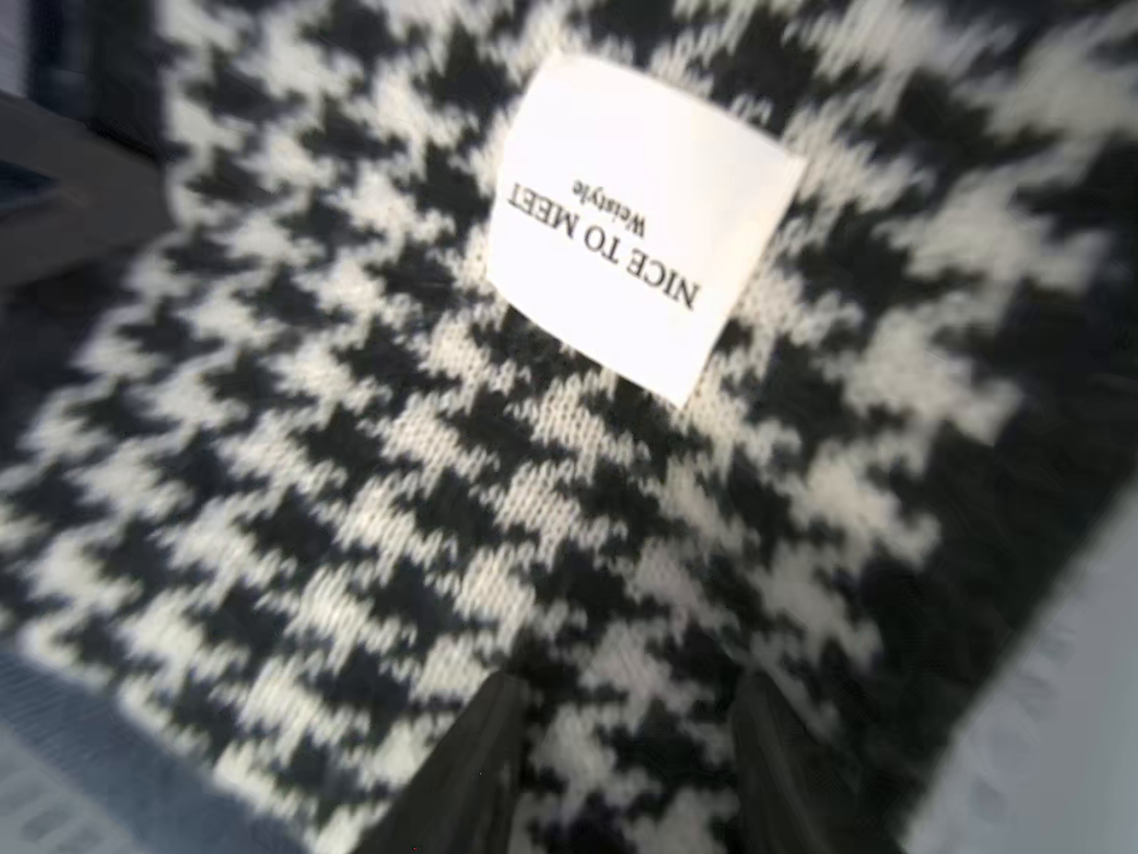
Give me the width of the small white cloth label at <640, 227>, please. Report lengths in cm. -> 4.8 centimeters
